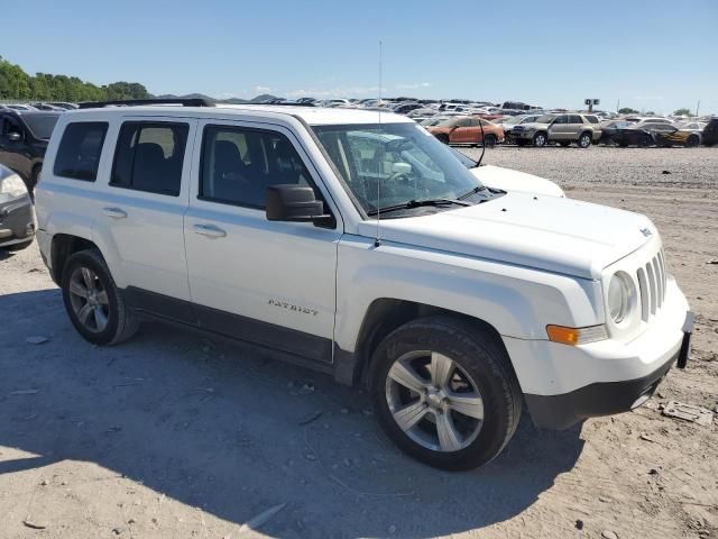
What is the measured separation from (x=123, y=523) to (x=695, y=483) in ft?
9.73

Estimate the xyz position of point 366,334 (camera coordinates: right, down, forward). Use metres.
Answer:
(0.04, 0.37, 3.61)

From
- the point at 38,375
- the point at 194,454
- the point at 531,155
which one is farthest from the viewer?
the point at 531,155

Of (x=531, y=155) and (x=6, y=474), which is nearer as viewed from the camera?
(x=6, y=474)

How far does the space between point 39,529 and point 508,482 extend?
2.39 m

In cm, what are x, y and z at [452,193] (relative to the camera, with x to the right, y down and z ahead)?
(62, -50, 413)

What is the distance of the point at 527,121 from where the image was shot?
31.8 m

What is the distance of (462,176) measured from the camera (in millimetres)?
4492

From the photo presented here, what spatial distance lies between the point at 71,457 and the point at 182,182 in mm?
1879

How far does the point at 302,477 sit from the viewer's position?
11.2ft

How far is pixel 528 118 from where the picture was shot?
3212cm

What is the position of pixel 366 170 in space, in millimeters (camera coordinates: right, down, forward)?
(46, -623, 3904)

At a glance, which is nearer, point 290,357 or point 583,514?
point 583,514

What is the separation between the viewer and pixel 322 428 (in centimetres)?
392

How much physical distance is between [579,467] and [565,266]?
50.0 inches

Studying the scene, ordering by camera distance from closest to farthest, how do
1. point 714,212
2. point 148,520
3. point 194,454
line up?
point 148,520
point 194,454
point 714,212

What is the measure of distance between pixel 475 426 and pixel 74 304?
363cm

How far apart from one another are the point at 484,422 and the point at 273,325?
58.3 inches

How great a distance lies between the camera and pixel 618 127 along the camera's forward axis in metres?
31.3

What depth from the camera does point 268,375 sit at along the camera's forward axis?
463 cm

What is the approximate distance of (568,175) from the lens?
17141 millimetres

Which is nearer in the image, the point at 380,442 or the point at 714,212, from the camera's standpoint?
the point at 380,442

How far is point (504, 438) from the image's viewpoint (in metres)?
3.22
